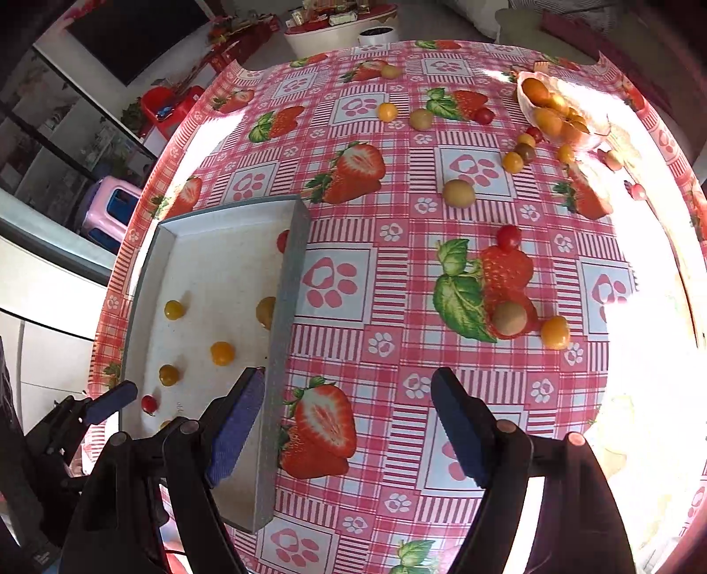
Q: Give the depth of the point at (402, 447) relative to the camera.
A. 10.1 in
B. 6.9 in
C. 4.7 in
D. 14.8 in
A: B.
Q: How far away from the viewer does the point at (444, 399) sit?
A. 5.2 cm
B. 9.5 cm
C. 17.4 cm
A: B.
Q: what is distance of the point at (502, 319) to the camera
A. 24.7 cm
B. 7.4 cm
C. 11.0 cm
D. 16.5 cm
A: D.
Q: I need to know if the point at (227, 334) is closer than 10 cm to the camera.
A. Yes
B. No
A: B.
